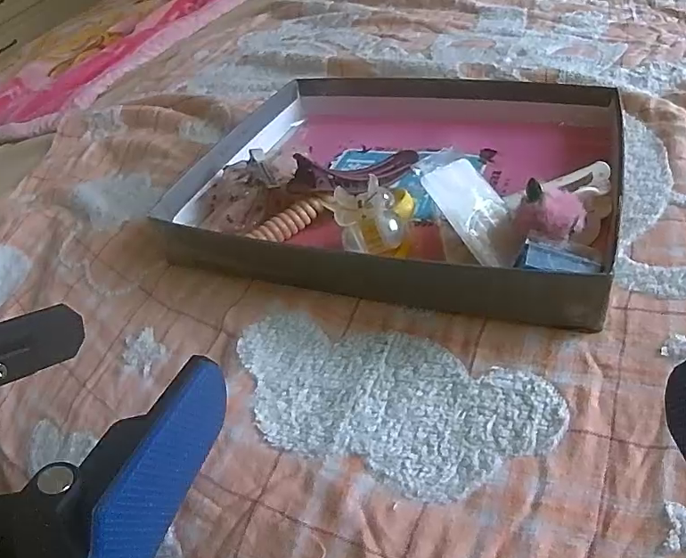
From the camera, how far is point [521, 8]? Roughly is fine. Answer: Approx. 0.65 meters.
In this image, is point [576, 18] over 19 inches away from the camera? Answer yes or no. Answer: Yes.
